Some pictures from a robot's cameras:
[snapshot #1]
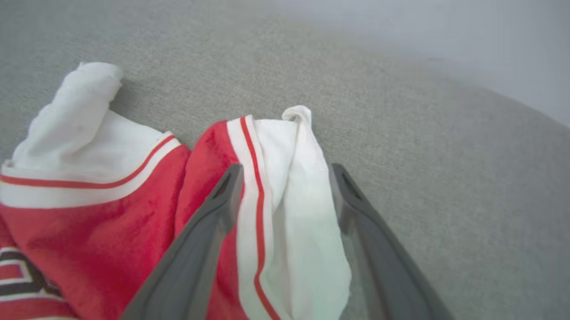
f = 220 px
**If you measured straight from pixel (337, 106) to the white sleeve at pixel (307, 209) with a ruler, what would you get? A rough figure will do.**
approximately 103 millimetres

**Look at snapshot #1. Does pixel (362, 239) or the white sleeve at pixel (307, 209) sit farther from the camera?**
the white sleeve at pixel (307, 209)

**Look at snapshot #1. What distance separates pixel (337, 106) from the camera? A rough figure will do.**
approximately 189 millimetres

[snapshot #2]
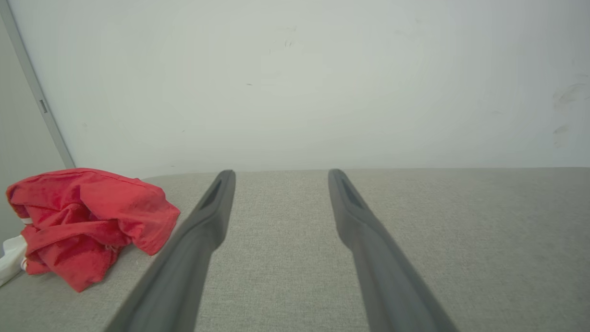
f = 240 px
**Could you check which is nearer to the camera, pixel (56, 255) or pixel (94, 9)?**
pixel (56, 255)

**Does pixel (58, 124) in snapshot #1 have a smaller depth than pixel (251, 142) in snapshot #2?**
yes

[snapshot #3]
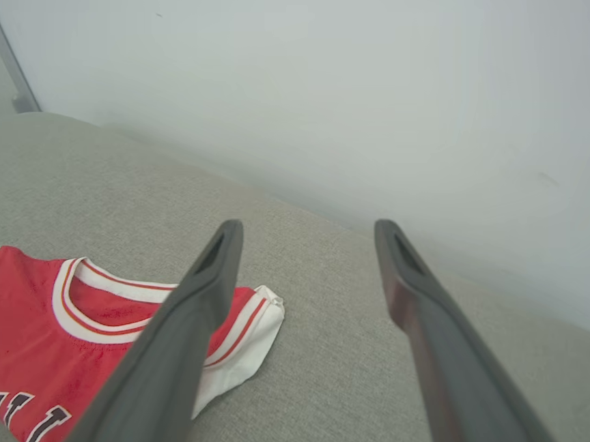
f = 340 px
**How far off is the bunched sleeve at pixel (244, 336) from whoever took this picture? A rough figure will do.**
approximately 299 millimetres

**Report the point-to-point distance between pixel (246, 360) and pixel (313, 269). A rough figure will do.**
approximately 123 millimetres

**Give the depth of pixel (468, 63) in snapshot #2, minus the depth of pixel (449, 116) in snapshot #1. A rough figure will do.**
372 millimetres

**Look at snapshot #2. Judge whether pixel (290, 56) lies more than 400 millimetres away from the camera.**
yes

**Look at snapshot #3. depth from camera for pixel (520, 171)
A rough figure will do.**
approximately 435 millimetres

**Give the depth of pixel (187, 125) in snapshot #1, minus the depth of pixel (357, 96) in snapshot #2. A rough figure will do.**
-445 millimetres

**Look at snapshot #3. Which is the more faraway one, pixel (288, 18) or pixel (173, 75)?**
pixel (173, 75)

